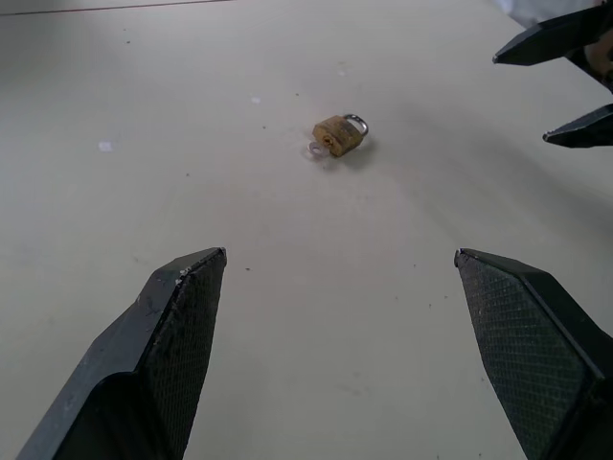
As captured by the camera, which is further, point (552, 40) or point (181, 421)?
point (552, 40)

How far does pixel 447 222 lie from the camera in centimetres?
22.2

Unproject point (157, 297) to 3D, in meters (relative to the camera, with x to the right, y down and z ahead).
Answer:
(-0.027, 0.012, 0.069)

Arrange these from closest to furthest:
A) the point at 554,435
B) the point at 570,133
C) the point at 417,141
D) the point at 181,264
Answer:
the point at 554,435 → the point at 181,264 → the point at 570,133 → the point at 417,141

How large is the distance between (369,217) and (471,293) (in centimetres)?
11.1

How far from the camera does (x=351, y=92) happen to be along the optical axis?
0.28 meters

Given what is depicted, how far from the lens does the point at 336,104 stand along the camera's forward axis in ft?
0.85

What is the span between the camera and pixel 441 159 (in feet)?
0.86

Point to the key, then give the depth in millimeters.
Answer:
[316,148], 224 millimeters

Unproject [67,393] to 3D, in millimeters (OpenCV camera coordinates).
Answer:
(-36, 24, 56)

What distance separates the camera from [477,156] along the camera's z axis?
11.02 inches

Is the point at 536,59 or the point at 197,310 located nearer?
the point at 197,310

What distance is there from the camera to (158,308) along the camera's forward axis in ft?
0.22

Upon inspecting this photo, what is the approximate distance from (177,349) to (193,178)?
125 mm

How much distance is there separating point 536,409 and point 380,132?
215 mm

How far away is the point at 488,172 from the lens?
10.70 inches

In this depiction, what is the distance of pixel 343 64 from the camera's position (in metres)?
0.30
